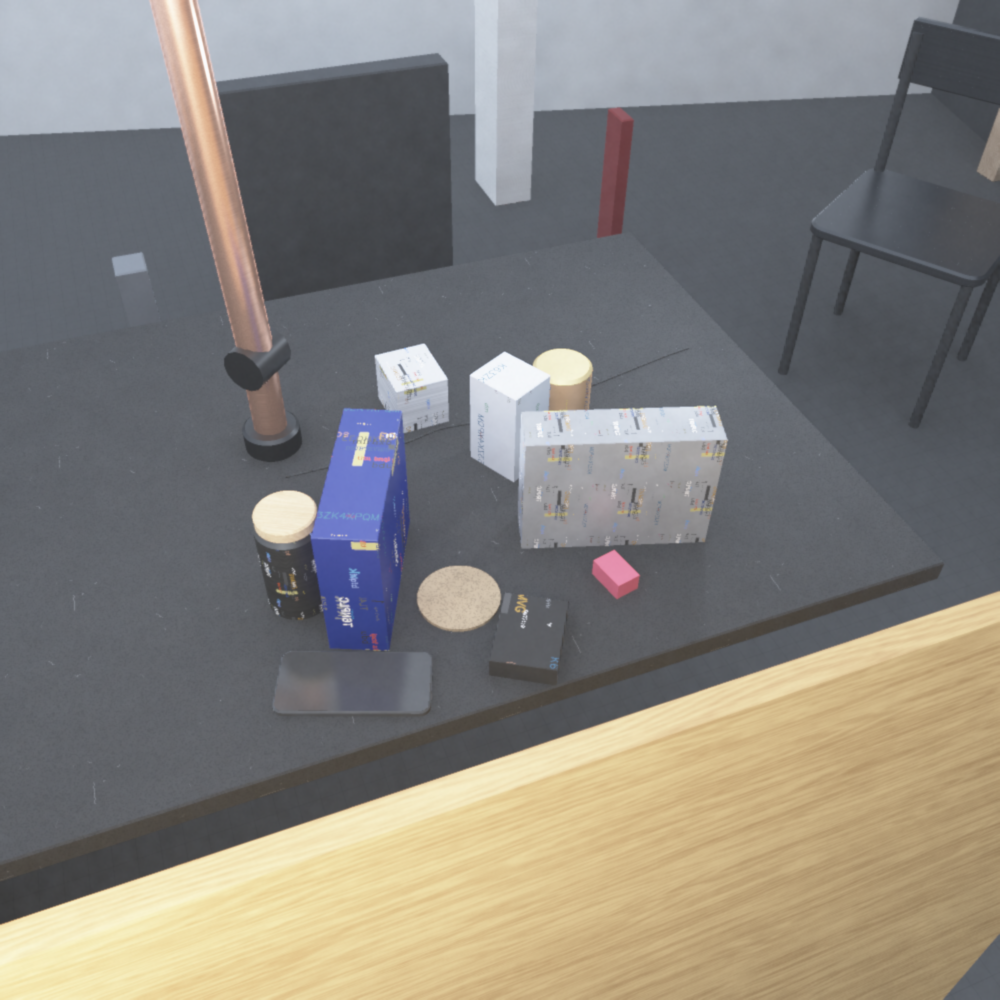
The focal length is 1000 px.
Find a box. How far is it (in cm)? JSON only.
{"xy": [413, 387], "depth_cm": 126.9}
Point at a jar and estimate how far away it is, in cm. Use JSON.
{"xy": [288, 553], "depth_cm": 100.6}
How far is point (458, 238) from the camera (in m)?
3.34
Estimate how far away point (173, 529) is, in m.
1.18
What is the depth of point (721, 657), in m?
2.11
